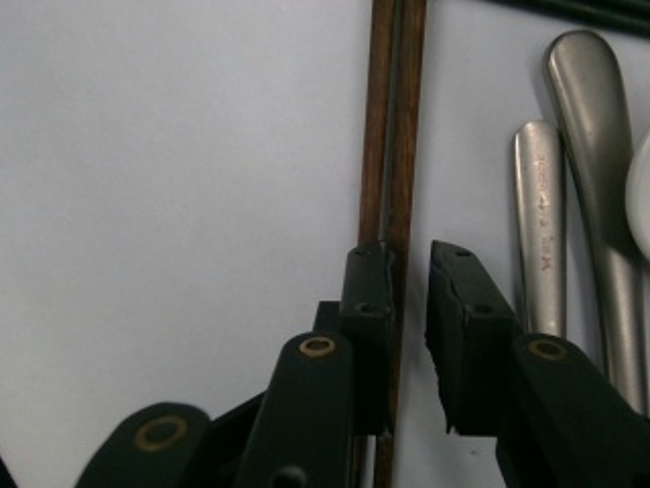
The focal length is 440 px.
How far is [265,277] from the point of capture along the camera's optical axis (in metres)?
0.12

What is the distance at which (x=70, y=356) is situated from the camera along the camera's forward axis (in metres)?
0.13

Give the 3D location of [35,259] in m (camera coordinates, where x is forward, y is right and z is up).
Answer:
(0.126, -0.078, -0.004)

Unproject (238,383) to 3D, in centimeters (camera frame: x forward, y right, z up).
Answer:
(12.1, -2.3, -3.8)

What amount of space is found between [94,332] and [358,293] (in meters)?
0.09

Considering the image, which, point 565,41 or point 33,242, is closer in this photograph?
point 565,41

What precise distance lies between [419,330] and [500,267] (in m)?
0.03

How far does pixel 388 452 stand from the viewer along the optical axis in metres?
0.12

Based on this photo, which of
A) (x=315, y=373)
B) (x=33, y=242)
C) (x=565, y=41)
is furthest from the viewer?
(x=33, y=242)

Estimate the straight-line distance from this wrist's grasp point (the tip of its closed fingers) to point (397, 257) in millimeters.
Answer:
9

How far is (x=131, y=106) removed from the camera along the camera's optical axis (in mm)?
120

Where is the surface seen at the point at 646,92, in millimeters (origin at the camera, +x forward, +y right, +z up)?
(105, 82, 39)

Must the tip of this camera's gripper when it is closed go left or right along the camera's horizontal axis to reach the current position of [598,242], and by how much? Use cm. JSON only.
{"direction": "right", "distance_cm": 4.9}

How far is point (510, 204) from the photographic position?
0.362ft

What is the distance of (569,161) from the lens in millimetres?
105

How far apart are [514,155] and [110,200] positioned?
0.348ft

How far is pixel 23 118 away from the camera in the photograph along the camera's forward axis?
0.12m

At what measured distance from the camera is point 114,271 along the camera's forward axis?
123mm

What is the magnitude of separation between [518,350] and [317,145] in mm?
72

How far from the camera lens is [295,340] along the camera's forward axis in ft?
0.23

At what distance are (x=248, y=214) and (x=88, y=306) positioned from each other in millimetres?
51

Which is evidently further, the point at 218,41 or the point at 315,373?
the point at 218,41

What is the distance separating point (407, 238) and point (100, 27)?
97mm

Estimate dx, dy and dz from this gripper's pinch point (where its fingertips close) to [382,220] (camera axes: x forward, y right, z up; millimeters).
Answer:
(4, -3, 13)

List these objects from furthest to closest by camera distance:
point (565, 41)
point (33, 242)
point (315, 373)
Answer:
1. point (33, 242)
2. point (565, 41)
3. point (315, 373)

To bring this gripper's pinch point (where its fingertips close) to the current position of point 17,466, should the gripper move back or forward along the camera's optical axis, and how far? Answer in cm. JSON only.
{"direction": "forward", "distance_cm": 1.9}

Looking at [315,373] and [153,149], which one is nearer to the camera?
[315,373]
